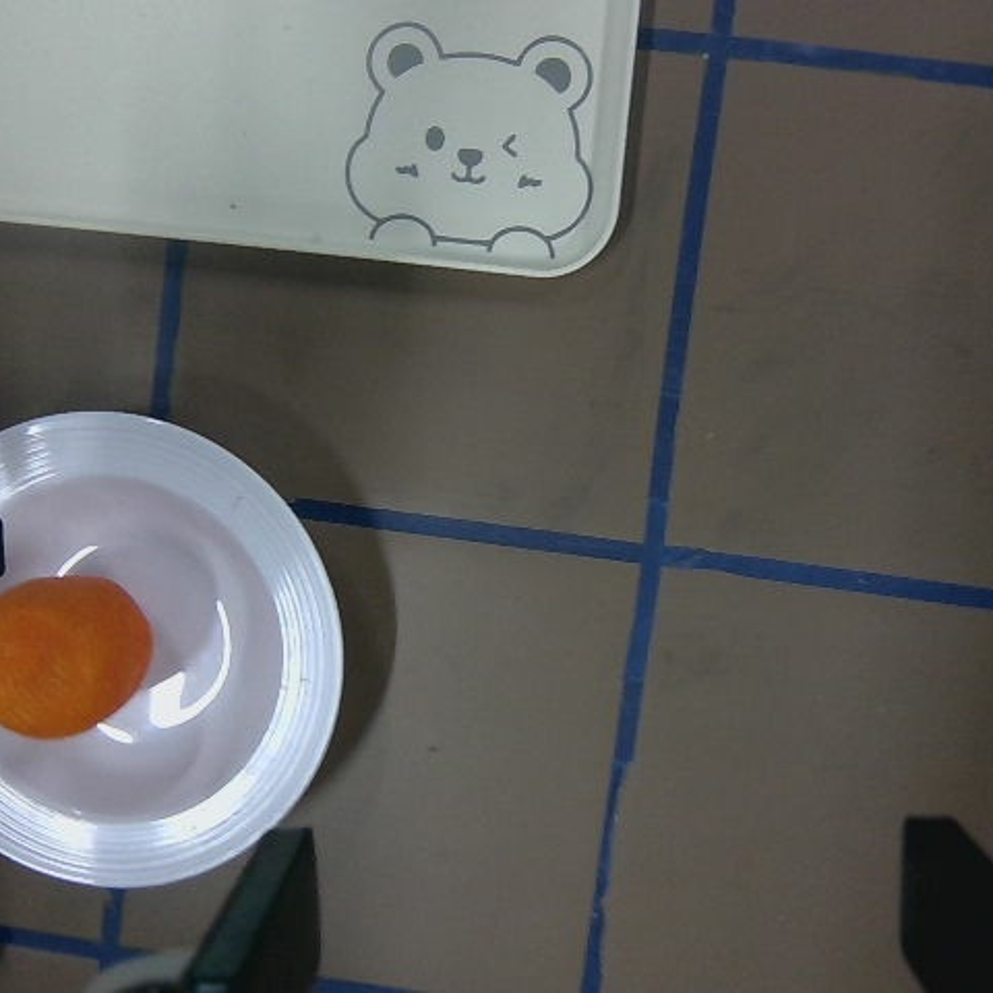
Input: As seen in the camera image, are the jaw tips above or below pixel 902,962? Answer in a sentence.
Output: In the camera image, the jaw tips are above pixel 902,962.
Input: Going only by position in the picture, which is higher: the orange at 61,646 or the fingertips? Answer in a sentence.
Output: The orange at 61,646 is higher in the picture.
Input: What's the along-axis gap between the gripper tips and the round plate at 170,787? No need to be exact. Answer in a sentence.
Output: The axial distance from the jaws to the round plate at 170,787 is 12 inches.
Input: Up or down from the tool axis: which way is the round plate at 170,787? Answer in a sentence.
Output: In gripper coordinates, the vertical direction toward the round plate at 170,787 is down.
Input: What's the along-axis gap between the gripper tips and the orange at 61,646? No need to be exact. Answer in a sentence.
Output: The axial distance from the jaws to the orange at 61,646 is 10 inches.
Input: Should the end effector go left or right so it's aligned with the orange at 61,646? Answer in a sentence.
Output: The side of the gripper that the orange at 61,646 is on is the left.
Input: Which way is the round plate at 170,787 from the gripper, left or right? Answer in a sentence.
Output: With respect to the fingers, the round plate at 170,787 is located on the left.
